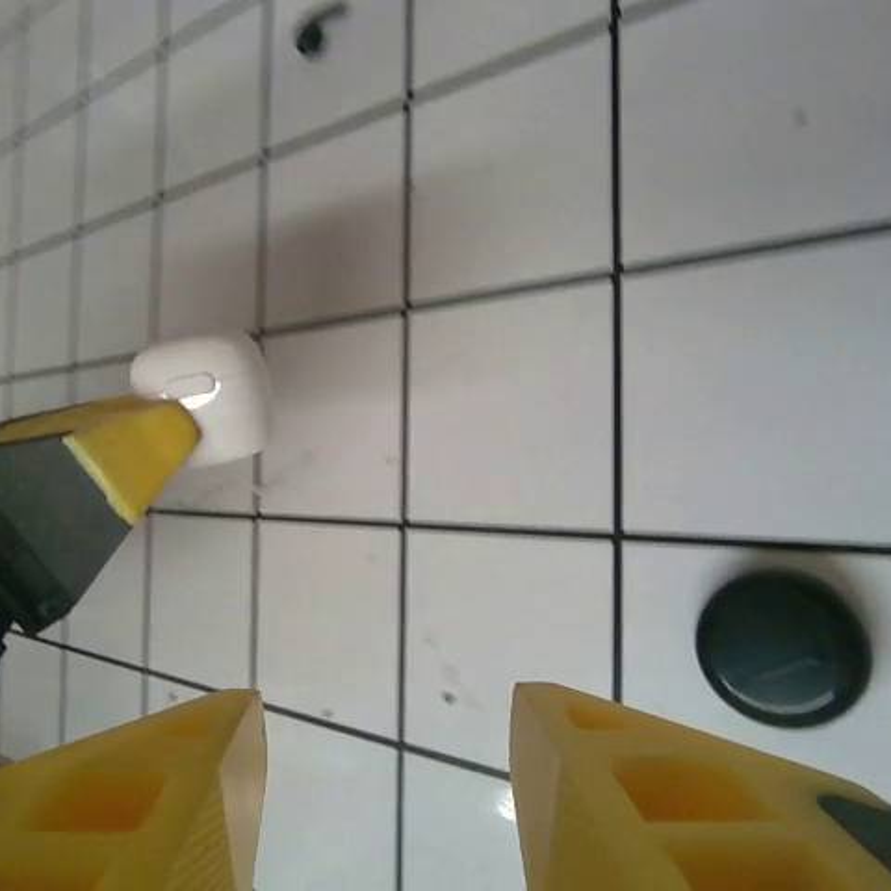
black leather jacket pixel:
black leather jacket not found
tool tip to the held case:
160 mm
